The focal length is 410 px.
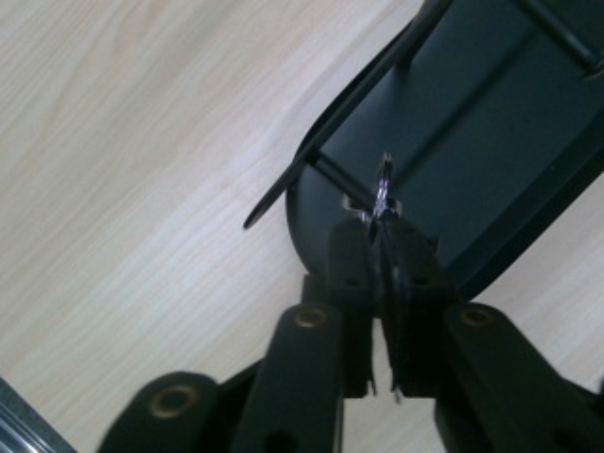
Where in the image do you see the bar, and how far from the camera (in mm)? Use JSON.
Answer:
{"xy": [348, 93], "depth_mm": 282}

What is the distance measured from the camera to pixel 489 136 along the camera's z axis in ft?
0.898

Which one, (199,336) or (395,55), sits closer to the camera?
(395,55)

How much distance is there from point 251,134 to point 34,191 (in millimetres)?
160

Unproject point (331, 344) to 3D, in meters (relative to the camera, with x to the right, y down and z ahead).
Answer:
(0.005, 0.019, 0.065)

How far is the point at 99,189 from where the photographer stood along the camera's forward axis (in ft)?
0.984

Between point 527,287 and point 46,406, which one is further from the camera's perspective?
point 46,406

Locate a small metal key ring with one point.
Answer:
(385, 189)

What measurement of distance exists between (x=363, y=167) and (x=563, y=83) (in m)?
0.149

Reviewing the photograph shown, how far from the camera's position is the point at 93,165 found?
29.9cm

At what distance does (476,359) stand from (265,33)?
27.6 centimetres

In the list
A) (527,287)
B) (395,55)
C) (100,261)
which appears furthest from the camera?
(100,261)

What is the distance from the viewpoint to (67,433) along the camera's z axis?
31.5 cm

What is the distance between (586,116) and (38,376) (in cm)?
43.3

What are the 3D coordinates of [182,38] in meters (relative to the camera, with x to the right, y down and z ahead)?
(-0.082, -0.130, 0.288)

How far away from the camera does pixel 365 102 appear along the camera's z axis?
0.279 meters

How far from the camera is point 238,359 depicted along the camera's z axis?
0.298m

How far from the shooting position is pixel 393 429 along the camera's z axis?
0.959 ft

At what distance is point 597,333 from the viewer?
277mm
